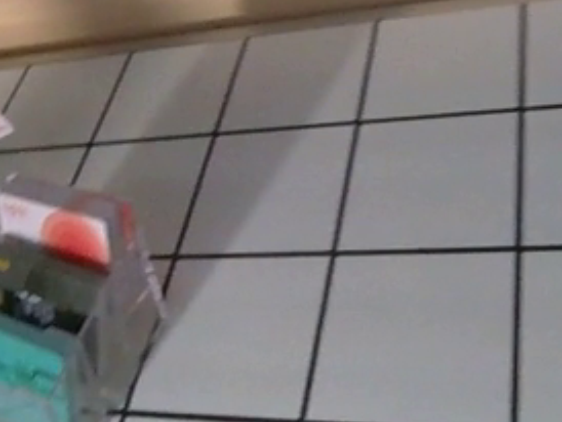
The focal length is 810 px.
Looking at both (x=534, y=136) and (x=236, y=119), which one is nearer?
(x=534, y=136)

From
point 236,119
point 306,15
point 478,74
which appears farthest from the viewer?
point 306,15

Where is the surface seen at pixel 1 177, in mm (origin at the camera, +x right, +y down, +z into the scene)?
(-204, -25, 592)

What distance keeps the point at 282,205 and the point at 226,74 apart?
14.1 cm

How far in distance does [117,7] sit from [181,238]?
0.253m

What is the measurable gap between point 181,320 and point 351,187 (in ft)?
0.411

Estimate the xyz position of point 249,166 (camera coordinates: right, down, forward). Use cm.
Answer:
(-2.0, -2.8, 51.6)

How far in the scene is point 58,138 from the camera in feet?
1.972

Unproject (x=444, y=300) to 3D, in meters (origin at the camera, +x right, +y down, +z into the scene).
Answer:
(0.083, 0.045, 0.411)

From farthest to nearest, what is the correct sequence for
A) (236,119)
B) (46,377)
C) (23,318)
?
(236,119), (23,318), (46,377)

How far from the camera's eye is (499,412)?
1.200ft

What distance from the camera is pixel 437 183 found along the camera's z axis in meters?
0.460

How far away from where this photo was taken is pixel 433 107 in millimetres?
498

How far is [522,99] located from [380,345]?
178mm

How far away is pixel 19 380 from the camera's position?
0.422 meters

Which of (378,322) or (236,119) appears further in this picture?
(236,119)

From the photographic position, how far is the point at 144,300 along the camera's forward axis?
0.444 m

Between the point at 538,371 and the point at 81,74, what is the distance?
0.427 m

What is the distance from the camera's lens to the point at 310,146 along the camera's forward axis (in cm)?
51.0

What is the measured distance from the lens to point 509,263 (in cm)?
41.3

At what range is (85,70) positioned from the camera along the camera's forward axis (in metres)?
0.645

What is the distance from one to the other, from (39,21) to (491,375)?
49.4 centimetres

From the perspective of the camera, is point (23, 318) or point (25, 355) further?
point (23, 318)
